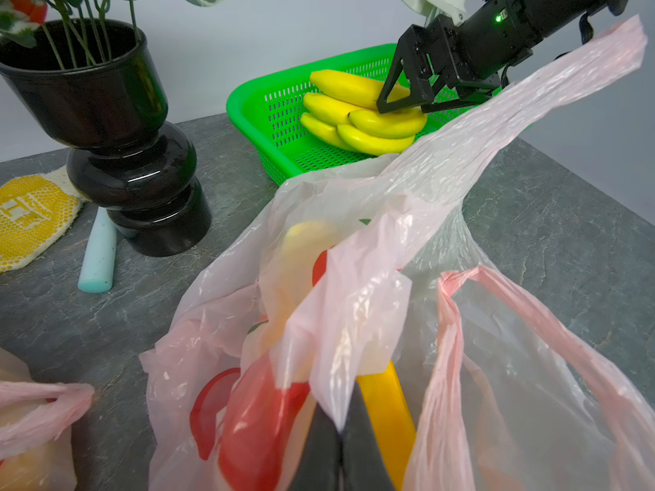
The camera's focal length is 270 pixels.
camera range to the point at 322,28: 20.3 inches.
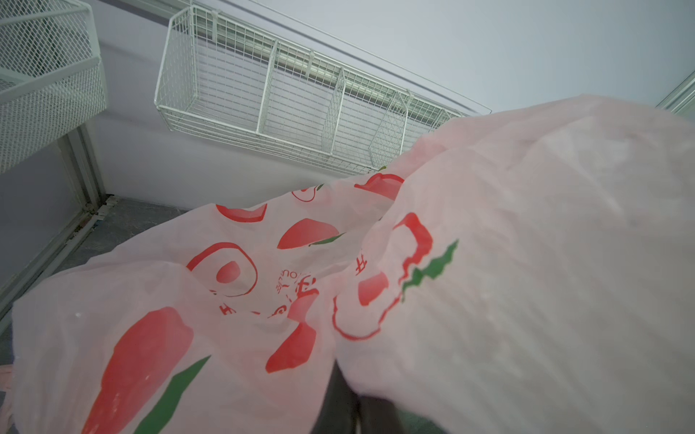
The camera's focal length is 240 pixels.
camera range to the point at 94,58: 11.5 inches.
